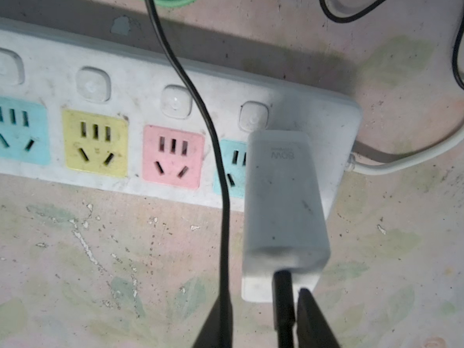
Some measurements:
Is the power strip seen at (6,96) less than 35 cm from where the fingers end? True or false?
true
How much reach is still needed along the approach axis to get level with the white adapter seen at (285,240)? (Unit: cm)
The white adapter seen at (285,240) is 0.7 cm ahead.
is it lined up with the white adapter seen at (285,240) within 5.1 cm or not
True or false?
true
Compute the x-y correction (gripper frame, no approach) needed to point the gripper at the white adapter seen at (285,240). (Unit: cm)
The in-plane displacement from the gripper axis to the white adapter seen at (285,240) amounts to 0.9 cm to the right and 2.2 cm up.
